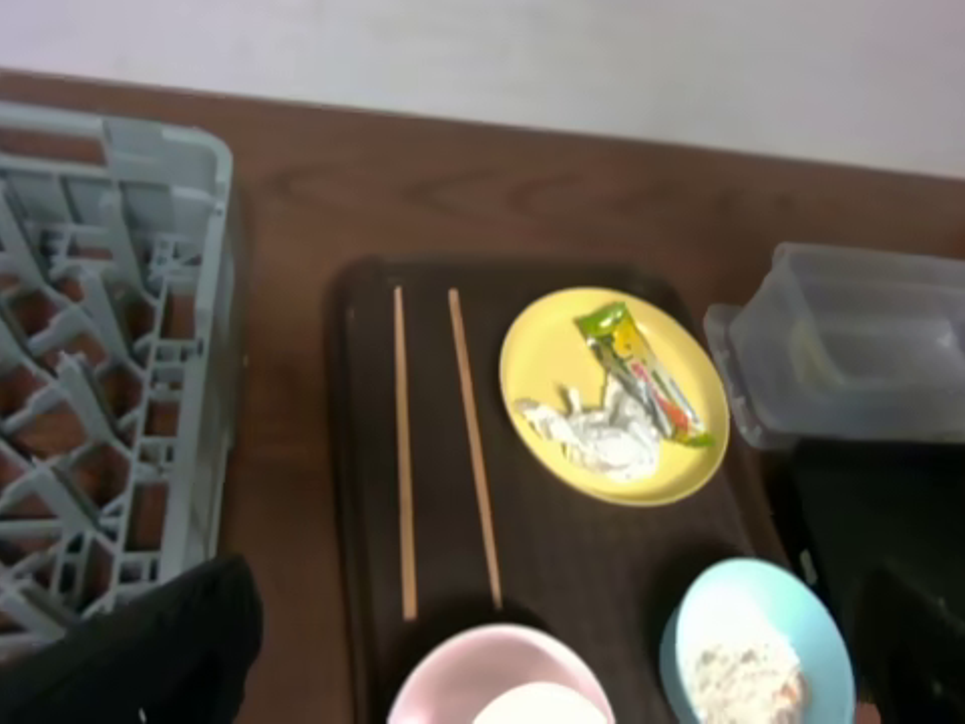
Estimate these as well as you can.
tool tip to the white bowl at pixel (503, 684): 300 mm.
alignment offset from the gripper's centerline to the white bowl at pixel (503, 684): Left: 25 mm, down: 244 mm.
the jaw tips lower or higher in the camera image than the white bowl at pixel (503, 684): Higher.
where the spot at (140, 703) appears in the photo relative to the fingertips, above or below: Below.
